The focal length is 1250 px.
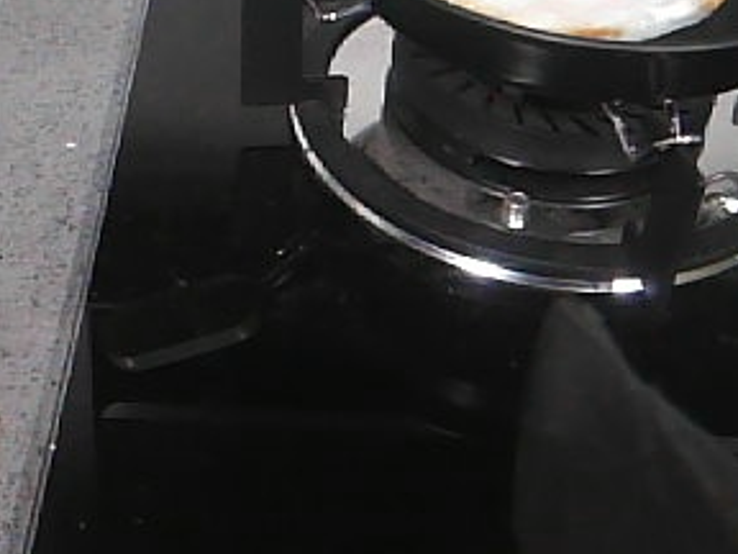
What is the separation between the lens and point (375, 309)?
14.83 inches

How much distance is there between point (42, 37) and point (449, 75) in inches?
6.64

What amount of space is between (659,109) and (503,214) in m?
0.061

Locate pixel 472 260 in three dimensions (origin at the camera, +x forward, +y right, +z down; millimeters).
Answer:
(383, 31, -5)

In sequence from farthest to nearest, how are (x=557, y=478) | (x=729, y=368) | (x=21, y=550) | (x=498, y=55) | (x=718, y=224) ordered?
(x=718, y=224)
(x=729, y=368)
(x=498, y=55)
(x=21, y=550)
(x=557, y=478)

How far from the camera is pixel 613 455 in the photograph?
108mm

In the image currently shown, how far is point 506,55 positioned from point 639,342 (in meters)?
0.095

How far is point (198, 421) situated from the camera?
341 mm

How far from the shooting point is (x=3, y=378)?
350mm

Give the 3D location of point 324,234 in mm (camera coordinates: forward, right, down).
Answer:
(398, -14, -13)

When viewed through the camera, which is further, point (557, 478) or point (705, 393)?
point (705, 393)

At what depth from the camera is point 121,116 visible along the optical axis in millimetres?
434

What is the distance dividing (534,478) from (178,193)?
29.7cm

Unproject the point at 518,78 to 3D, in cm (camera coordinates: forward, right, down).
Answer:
(34.9, 4.2, -5.5)

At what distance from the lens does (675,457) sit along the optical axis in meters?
0.100

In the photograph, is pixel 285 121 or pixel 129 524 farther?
pixel 285 121

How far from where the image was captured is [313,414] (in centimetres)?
34.7

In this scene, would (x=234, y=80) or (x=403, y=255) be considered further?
(x=234, y=80)

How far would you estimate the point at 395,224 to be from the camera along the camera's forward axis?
1.282 ft

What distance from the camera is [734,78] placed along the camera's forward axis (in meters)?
0.347

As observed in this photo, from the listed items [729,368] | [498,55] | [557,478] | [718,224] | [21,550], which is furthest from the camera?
[718,224]

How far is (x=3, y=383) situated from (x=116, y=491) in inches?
2.01

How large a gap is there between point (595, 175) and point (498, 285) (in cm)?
4.8
